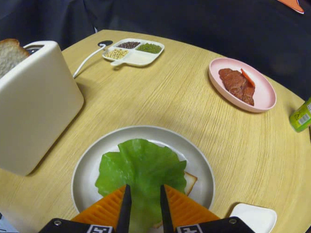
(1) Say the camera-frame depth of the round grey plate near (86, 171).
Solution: 19.8 cm
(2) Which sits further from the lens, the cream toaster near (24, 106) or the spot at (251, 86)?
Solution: the spot at (251, 86)
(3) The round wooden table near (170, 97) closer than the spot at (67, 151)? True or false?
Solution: false
